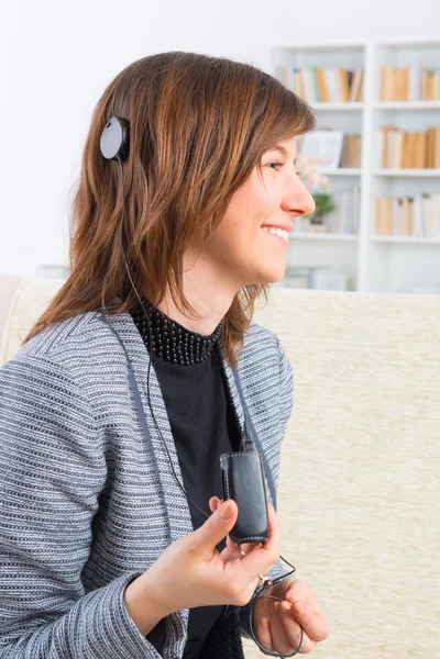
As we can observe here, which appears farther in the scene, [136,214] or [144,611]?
[136,214]

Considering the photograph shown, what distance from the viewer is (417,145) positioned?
5.55 metres

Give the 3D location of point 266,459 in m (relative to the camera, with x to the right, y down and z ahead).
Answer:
(0.06, 0.18, 1.21)

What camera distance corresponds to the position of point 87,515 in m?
0.96

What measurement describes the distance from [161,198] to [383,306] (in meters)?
0.50

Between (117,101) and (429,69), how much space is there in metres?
5.06

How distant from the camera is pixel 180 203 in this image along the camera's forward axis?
1.02m

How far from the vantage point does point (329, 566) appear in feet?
4.45

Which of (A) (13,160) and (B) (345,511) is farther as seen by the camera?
(A) (13,160)

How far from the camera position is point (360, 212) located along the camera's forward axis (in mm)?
5676

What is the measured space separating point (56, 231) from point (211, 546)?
17.0 ft

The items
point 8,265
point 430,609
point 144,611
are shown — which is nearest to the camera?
point 144,611

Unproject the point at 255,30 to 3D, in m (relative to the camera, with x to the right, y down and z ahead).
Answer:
(0.25, -2.09, 6.18)

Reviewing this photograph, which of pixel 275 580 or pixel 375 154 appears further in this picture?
pixel 375 154

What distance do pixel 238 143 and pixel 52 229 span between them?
4.90 m

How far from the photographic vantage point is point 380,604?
52.4 inches

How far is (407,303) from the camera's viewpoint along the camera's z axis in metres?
1.37

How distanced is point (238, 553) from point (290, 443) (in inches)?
23.0

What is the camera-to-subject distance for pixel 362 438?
4.45 feet

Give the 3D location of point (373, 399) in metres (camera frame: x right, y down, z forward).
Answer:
(0.23, 0.11, 1.35)

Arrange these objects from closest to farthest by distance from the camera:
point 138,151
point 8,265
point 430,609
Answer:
point 138,151 < point 430,609 < point 8,265

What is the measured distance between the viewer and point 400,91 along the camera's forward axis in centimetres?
555

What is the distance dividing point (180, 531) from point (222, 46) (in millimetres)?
5570
